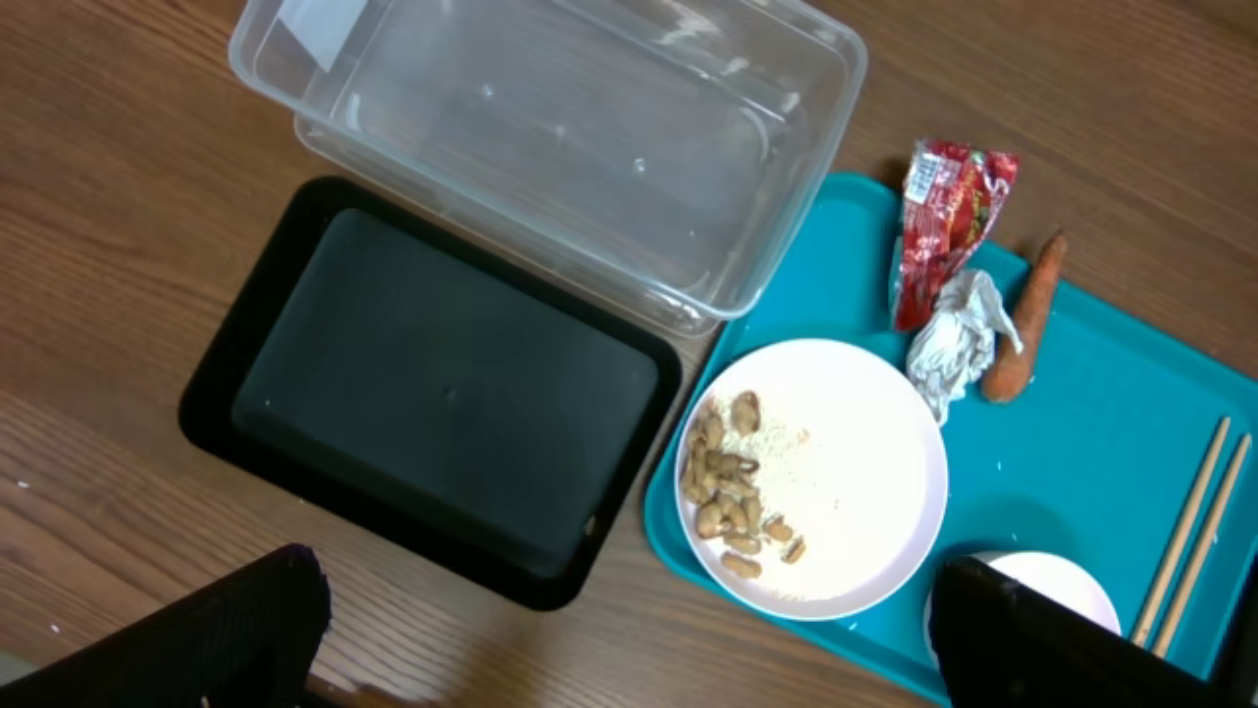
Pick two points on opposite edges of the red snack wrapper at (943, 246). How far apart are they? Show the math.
True size ≈ 12.0 cm
Endpoints: (924, 324), (968, 148)
Size in pixels = √((968 − 924)² + (324 − 148)²) = 181 px
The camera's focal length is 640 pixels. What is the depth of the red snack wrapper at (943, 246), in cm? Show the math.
Depth = focal length × true size ÷ size in pixels = 640 × 12.0 ÷ 181 = 42.4 cm
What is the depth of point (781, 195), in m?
0.433
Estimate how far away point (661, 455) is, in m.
0.435
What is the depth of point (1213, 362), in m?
0.459
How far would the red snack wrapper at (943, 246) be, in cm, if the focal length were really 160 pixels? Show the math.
Depth = focal length × true size ÷ size in pixels = 160 × 12.0 ÷ 181 = 10.6 cm
